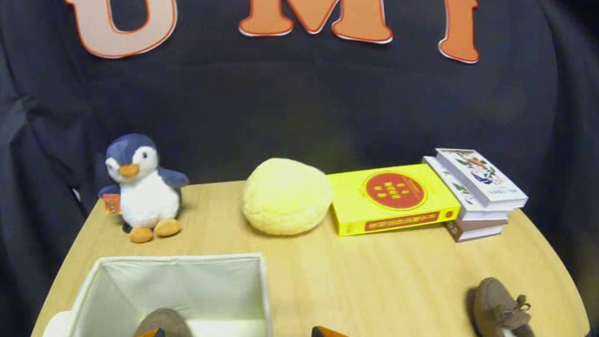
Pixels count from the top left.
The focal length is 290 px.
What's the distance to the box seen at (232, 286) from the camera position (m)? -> The camera is 0.276 m from the box seen at (232, 286).
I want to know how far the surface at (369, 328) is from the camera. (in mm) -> I'd say 343 mm.
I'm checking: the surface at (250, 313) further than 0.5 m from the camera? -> No.
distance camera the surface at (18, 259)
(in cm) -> Looks like 48.0 cm.
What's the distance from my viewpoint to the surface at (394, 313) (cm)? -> I'd estimate 36.8 cm.
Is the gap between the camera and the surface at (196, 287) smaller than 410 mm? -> Yes.
